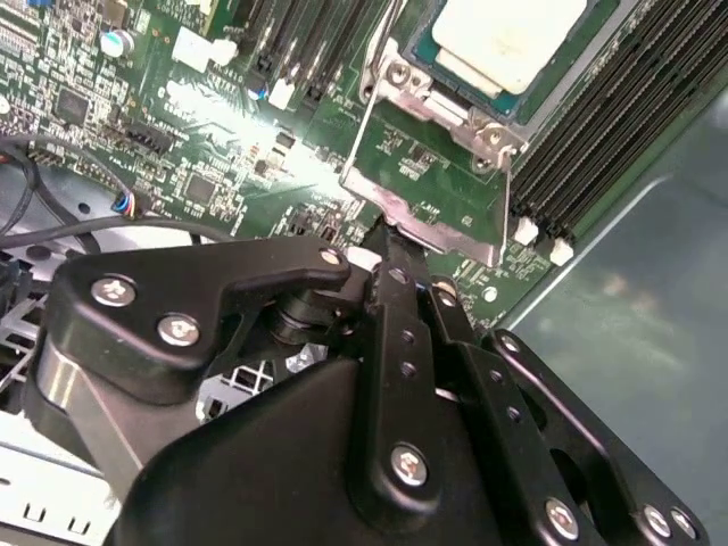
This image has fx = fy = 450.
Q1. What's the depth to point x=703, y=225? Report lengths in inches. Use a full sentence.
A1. Point x=703, y=225 has a depth from the camera of 6.4 inches.

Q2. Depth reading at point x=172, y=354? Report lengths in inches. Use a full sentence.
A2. Point x=172, y=354 has a depth from the camera of 2.6 inches.

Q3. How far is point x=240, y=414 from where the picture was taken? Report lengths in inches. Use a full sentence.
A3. Point x=240, y=414 appears at a camera distance of 2.6 inches.

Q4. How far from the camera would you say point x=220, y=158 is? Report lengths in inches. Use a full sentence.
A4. The camera sees point x=220, y=158 at a depth of 7.6 inches.

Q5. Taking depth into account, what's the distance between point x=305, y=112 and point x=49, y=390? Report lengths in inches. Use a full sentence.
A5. From point x=305, y=112 to point x=49, y=390 it is 5.6 inches.

